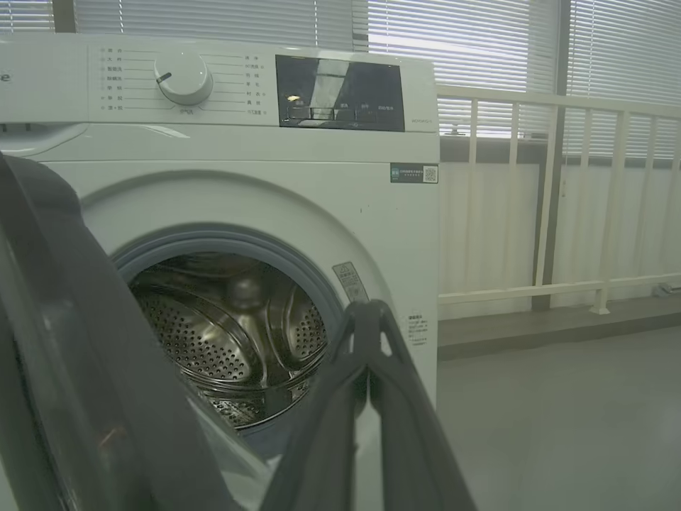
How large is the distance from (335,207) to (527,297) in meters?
1.41

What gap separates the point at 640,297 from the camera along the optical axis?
150.6 cm

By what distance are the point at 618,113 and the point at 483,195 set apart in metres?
0.62

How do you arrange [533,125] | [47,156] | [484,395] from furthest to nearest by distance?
[533,125] → [484,395] → [47,156]

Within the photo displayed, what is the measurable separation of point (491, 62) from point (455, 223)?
2.016ft

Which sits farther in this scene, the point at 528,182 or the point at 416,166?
the point at 528,182

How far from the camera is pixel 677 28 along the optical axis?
4.127ft

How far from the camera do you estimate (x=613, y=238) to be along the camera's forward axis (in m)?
1.38

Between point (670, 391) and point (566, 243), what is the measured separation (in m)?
0.64

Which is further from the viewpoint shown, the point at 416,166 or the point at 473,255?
the point at 473,255

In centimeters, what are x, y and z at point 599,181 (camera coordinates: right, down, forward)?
(106.0, -30.4, 134.2)

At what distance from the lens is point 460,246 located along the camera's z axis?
1407 mm

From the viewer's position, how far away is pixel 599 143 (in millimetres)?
1293

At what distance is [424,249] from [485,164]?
1.02 metres

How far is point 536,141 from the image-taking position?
1.28m

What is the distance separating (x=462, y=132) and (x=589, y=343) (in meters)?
0.97

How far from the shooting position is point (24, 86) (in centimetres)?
35.2

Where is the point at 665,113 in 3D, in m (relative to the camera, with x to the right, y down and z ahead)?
(1.301, -0.570, 1.256)

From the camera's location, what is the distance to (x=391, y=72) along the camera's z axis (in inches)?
16.37

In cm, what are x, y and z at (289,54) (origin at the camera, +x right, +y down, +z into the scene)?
(-5.6, -22.3, 39.2)

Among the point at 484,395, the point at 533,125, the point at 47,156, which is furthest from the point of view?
the point at 533,125

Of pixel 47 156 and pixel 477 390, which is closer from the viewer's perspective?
pixel 47 156

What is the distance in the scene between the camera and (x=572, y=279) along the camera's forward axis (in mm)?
1443
